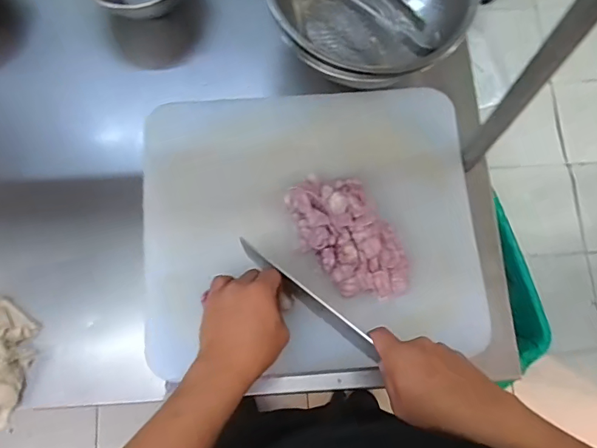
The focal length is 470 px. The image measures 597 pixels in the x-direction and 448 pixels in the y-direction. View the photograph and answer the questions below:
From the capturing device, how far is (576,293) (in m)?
1.387

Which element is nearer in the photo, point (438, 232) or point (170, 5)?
point (438, 232)

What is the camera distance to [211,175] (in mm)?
563

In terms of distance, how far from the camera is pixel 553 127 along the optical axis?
1518mm

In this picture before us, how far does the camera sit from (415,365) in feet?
1.321

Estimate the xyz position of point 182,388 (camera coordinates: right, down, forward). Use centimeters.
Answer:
(-10.1, 14.4, 39.6)

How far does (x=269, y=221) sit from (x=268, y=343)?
18.1 cm

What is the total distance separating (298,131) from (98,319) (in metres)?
0.335

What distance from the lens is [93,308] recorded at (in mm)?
569

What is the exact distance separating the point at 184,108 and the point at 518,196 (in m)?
1.228

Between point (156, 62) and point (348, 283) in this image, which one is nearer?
point (348, 283)

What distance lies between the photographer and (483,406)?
0.373m

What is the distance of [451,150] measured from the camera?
0.588m

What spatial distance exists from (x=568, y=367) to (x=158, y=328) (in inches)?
49.89

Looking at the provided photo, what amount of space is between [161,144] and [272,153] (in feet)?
0.422

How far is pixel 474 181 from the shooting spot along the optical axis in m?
0.603

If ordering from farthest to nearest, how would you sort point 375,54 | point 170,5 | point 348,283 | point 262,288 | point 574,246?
point 574,246 → point 170,5 → point 375,54 → point 348,283 → point 262,288

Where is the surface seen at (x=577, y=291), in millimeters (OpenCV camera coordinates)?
(841, 207, 1386)

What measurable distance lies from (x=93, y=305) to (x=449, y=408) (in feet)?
1.409

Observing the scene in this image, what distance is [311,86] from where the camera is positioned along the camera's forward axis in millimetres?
653

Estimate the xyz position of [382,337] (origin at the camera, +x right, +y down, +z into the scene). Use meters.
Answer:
(0.080, 0.109, 0.436)

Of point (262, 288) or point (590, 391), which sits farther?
point (590, 391)

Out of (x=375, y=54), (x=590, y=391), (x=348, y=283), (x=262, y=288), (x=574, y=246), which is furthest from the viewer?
(x=574, y=246)
